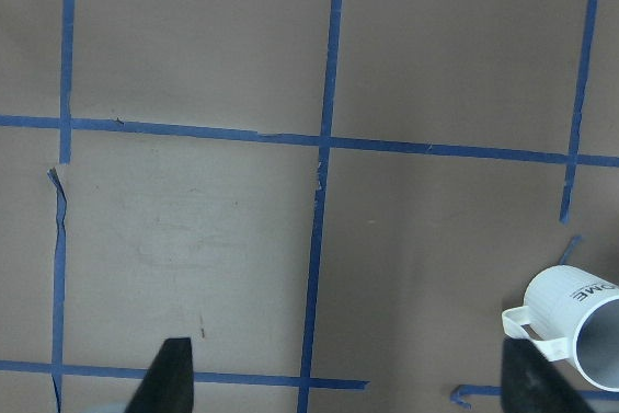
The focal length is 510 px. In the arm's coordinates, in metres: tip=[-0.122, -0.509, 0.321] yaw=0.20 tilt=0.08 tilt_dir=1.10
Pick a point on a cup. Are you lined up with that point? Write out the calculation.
Cup: pixel (582, 311)
Going straight down, the gripper lands at: (302, 211)
Error right in the image: about 0.223 m
Error up in the image: about -0.075 m
Image right, in the arm's axes = (cos(yaw), sin(yaw)) = (cos(0.20), sin(0.20)) = (0.980, 0.199)
Image up, in the arm's axes = (-sin(yaw), cos(yaw)) = (-0.199, 0.980)
Move = error right * image right + error up * image up = 0.223 * (0.980, 0.199) + (-0.075) * (-0.199, 0.980) = (0.233, -0.029) m
New position = tip + move = (-0.122, -0.509) + (0.233, -0.029) = (0.111, -0.538) m
Distance to move = sqrt(0.233^2 + (-0.029)^2) = 0.235 m
Lined up (within 0.02 m)? 0.235 >= 0.02, so no
